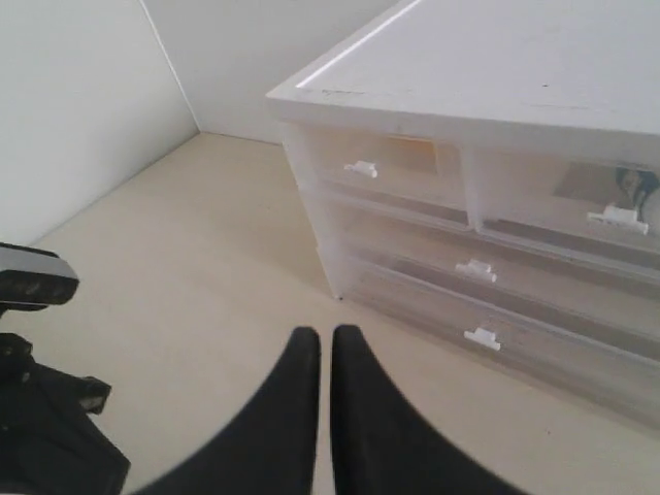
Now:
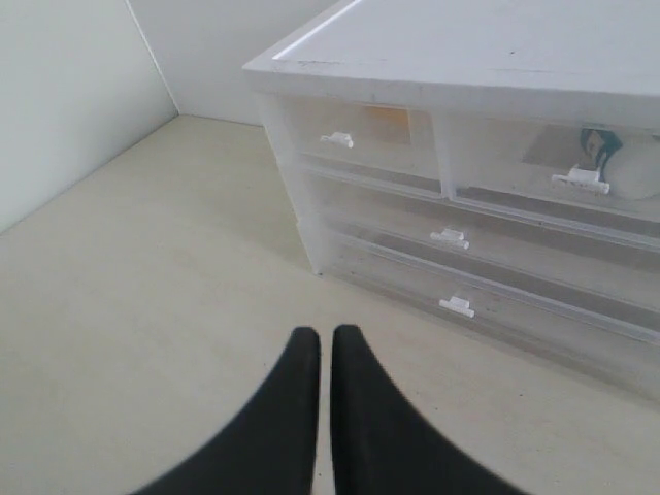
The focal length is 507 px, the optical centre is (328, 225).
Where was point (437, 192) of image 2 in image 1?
[464, 224]
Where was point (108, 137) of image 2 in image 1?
[130, 155]
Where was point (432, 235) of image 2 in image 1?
[458, 266]
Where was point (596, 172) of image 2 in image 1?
[634, 211]
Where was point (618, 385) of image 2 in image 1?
[651, 425]
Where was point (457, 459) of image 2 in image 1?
on the gripper
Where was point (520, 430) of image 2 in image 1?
[549, 472]
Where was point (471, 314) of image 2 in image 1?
[498, 346]
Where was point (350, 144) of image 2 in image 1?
[374, 174]
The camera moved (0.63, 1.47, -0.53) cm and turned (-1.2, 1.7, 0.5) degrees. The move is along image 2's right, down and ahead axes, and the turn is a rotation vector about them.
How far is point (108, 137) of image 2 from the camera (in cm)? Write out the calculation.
Same point in image 1: (130, 155)
Lens distortion: small
With the camera's turn undone = (130, 155) rotated by (1.2, -1.7, -0.5) degrees = (111, 145)
Shift in y = 145 - 137 = 8 px, too small to triangulate
Depth by eye ≈ 95.4 cm
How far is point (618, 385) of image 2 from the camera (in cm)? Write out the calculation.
Same point in image 1: (651, 425)
Lens distortion: small
With the camera's turn undone = (651, 425) rotated by (1.2, -1.7, -0.5) degrees = (629, 407)
Shift in y = 407 - 385 = 22 px
Pixels from centre = 407 - 225 = 182 px
Depth = (focal length × move down - pixels from centre × move ahead) / shift = (507 × 1.47 - 182 × (-0.53)) / 22 = (745.29 - (-96.46)) / 22 = 841.75 / 22 = 38.3 cm
